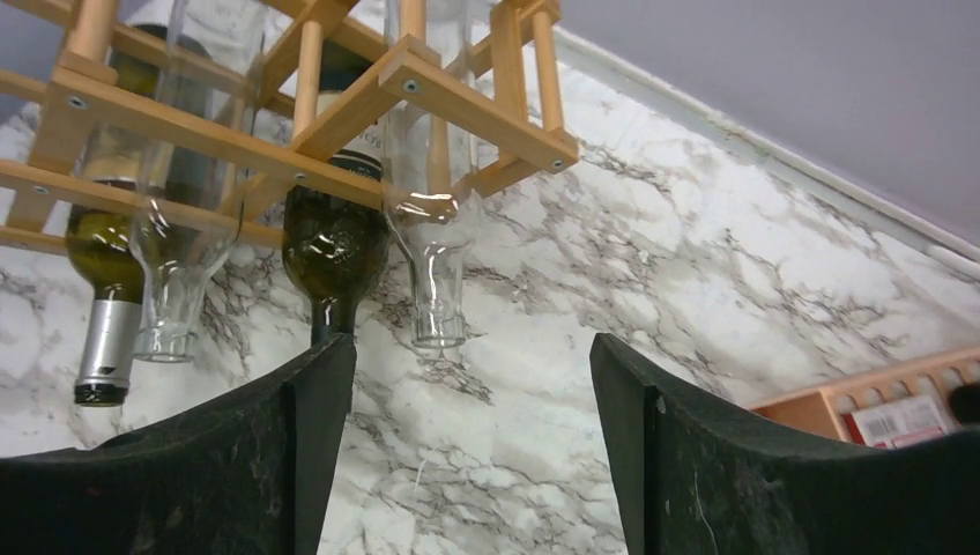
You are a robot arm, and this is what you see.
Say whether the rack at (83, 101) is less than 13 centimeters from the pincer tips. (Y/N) N
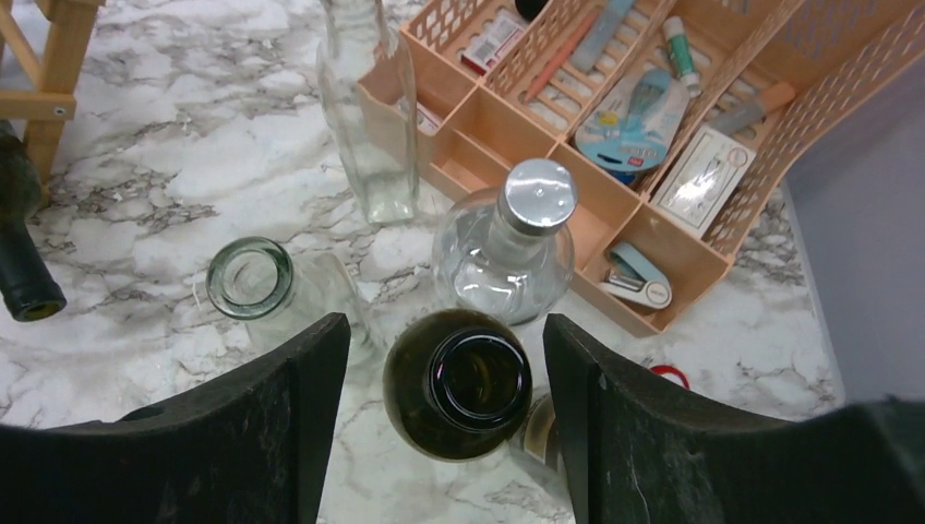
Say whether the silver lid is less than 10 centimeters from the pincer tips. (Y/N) Y
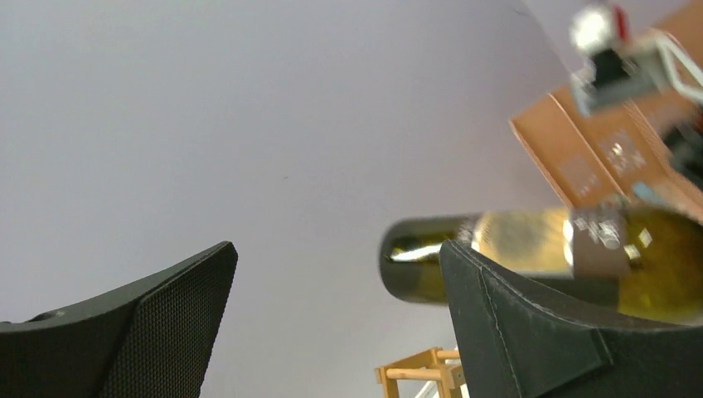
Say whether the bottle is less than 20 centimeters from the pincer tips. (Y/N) Y
